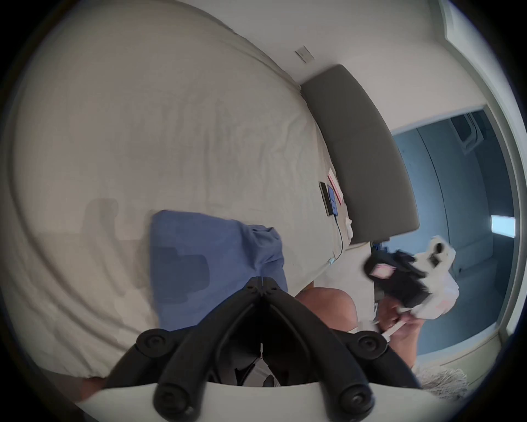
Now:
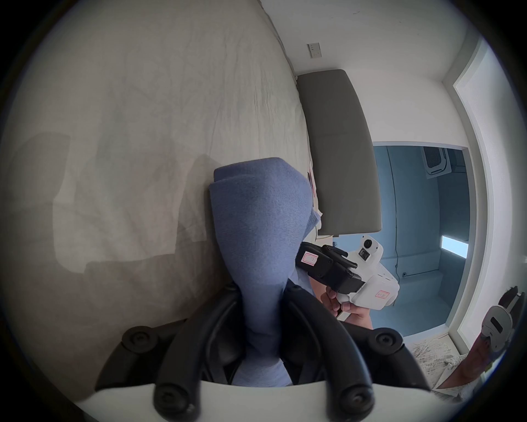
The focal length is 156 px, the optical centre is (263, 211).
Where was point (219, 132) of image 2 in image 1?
[159, 190]
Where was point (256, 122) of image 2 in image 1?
[204, 165]
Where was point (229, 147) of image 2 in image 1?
[169, 197]
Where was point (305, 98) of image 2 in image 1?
[313, 105]
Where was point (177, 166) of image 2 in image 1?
[132, 217]
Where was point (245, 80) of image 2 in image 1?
[189, 136]
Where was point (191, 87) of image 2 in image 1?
[135, 172]
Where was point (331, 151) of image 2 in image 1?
[350, 152]
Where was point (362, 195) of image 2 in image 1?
[392, 192]
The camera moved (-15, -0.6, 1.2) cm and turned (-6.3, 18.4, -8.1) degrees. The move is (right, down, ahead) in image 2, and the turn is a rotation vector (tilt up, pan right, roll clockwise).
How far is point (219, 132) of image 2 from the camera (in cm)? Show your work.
Match in image 1: (159, 190)
Lens distortion: too large to triangulate
Depth by eye ≈ 11.0 cm
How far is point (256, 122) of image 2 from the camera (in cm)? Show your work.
Match in image 1: (204, 165)
Lens distortion: too large to triangulate
Depth by eye ≈ 18.1 cm
